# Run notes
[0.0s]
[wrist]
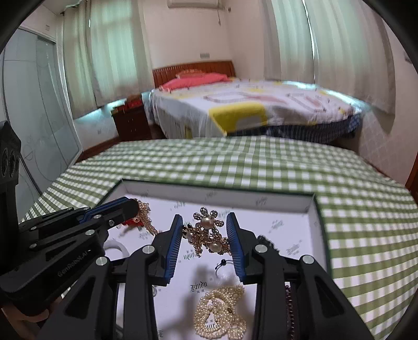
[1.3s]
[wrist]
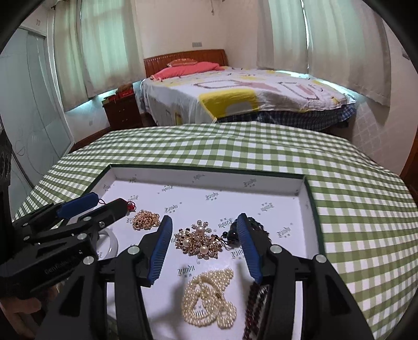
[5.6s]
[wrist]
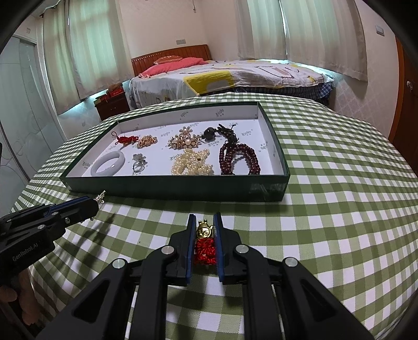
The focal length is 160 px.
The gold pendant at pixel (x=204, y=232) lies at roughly twelve centimetres from the camera.
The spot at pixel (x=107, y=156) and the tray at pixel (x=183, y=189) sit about twenty centimetres from each other.
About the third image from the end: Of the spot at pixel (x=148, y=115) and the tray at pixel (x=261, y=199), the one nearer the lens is the tray at pixel (x=261, y=199).
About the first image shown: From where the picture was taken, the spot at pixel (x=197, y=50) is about two hundred centimetres away.
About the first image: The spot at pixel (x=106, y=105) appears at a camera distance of one hundred eighty-eight centimetres.
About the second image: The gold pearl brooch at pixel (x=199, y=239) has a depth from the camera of sixteen centimetres.
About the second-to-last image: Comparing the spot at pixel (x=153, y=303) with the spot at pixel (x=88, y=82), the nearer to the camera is the spot at pixel (x=153, y=303).
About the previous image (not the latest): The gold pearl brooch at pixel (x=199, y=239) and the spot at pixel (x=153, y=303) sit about nine centimetres from each other.
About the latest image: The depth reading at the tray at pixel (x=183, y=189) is fifteen centimetres.
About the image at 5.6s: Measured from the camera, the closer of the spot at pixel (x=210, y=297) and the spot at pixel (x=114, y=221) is the spot at pixel (x=210, y=297).
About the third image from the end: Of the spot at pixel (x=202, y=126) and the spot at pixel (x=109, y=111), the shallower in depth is the spot at pixel (x=202, y=126).
